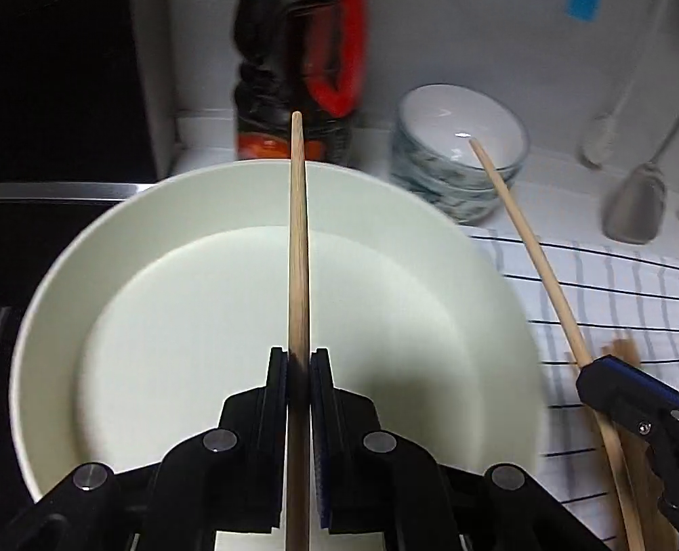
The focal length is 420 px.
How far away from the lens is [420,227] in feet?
0.94

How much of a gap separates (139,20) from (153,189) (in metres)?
0.13

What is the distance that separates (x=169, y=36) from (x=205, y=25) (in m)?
0.04

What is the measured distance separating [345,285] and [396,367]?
7.0cm

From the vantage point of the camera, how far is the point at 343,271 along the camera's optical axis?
11.98 inches

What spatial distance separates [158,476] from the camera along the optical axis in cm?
6.5

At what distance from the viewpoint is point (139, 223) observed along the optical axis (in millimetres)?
253

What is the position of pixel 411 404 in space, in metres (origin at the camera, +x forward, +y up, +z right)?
(0.253, -0.082, 0.047)

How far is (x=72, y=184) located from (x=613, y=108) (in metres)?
0.59

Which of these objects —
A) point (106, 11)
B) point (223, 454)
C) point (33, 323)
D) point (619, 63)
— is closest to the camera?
point (223, 454)

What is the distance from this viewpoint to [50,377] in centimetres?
19.2

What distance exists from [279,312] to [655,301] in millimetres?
409

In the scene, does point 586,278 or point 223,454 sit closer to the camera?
point 223,454

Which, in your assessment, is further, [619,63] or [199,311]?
[619,63]

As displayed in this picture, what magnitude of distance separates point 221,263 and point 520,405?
22.0 centimetres

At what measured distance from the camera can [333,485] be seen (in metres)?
0.07

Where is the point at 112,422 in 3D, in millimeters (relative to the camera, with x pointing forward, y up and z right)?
(210, -90, -133)

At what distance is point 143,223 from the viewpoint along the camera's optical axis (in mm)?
255

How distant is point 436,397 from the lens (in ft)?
0.85

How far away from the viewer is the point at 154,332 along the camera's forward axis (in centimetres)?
25.1

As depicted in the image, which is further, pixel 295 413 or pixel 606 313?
pixel 606 313

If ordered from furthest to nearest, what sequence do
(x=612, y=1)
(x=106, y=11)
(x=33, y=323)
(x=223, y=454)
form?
1. (x=612, y=1)
2. (x=106, y=11)
3. (x=33, y=323)
4. (x=223, y=454)

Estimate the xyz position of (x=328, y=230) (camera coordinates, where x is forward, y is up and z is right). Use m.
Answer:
(0.319, 0.035, -0.008)
